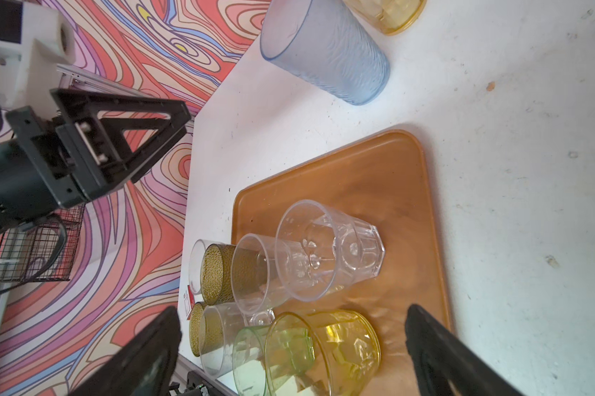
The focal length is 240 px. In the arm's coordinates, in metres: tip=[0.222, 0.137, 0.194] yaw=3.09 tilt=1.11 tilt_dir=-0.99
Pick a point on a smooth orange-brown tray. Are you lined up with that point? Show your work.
Smooth orange-brown tray: at (369, 179)
Going straight down, the gripper lands at: (445, 291)
Offset right in the image ≈ -0.057 m
Offset up in the image ≈ 0.111 m
Image right, in the arm's axes = (cos(yaw), sin(yaw)) = (cos(3.09), sin(3.09)) = (-0.999, 0.052)
Image up, in the arm's axes = (-sin(yaw), cos(yaw)) = (-0.052, -0.999)
Move = offset right × image right + offset up × image up = -0.057 × (-0.999, 0.052) + 0.111 × (-0.052, -0.999) = (0.051, -0.114) m
Target = tip + move = (0.222, 0.137) + (0.051, -0.114) = (0.273, 0.023) m
Length of the move = √(0.051² + (-0.114)²) = 0.125 m
Lined up (within 0.02 m)? 0.125 ≥ 0.02, so no
